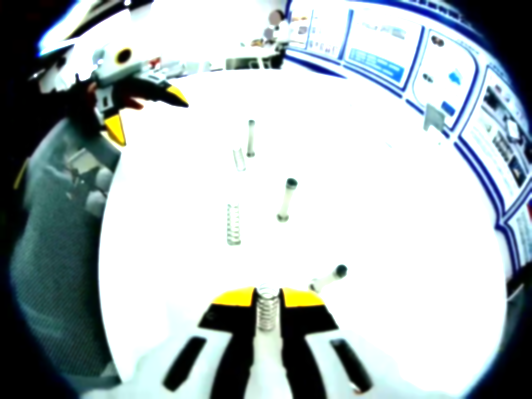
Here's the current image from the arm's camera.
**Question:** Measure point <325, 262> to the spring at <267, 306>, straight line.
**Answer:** 8.5 cm.

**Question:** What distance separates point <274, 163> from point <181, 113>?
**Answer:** 27.9 cm.

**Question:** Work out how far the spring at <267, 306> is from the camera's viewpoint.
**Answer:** 11.5 cm.

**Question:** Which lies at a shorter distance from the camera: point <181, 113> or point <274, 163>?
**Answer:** Point <274, 163>.

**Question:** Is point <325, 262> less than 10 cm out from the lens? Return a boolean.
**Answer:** False

